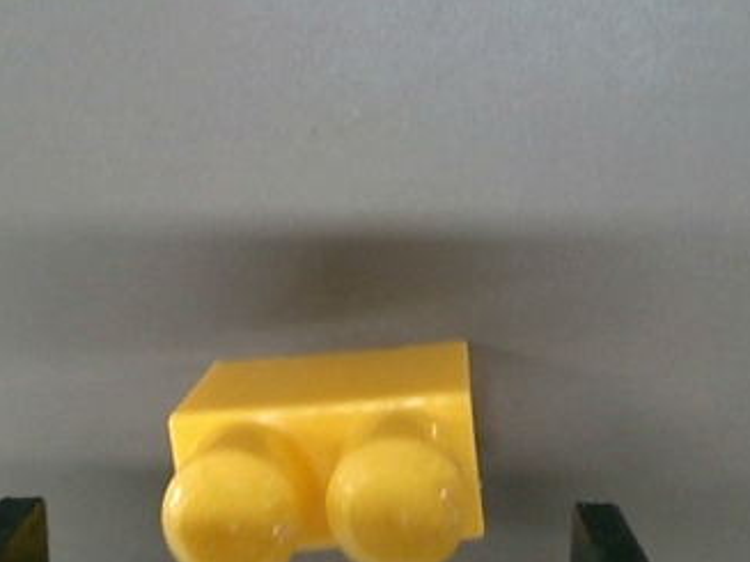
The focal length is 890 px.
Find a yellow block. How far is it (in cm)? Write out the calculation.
Pixel: (333, 450)
Edge pixels: (173, 480), (475, 455)
Apparent size = √((475 - 173)² + (480 - 455)²) = 303 px
Actual size ≈ 5.8 cm
Depth = focal length · actual size / apparent size = 890 · 5.8 / 303 = 17.0 cm
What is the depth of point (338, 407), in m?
0.18
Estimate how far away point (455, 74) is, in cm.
20.6
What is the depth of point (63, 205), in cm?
21.6
